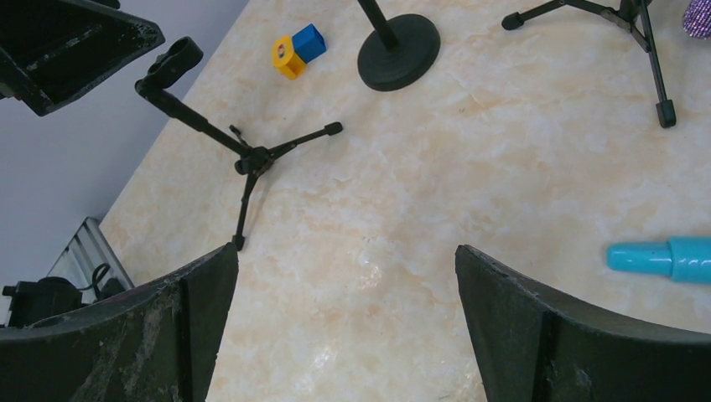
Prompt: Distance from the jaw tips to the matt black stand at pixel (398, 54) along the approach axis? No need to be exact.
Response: About 35 centimeters

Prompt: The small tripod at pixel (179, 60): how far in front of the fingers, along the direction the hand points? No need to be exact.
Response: About 26 centimeters

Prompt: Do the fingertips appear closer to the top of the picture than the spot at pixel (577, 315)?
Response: Yes

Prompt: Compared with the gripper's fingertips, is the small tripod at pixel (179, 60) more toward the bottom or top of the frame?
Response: Top

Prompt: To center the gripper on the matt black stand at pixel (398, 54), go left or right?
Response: Right

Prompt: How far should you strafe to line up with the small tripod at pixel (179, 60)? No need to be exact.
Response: Left 17 centimeters

